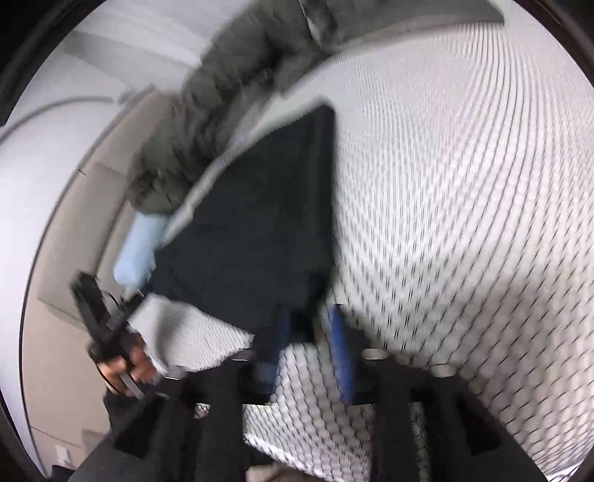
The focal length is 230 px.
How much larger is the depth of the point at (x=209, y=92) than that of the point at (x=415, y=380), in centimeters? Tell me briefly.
54.3cm, approximately.
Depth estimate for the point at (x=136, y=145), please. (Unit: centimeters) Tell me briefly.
It's about 125.4cm away.
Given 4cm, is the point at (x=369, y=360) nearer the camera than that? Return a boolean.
False
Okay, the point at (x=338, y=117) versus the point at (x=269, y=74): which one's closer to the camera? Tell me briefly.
The point at (x=338, y=117).
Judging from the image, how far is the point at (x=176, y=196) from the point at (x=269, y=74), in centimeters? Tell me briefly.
Close to 59.1cm.
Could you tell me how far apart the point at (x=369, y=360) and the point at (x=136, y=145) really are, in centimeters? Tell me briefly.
I'd say 196.3cm.
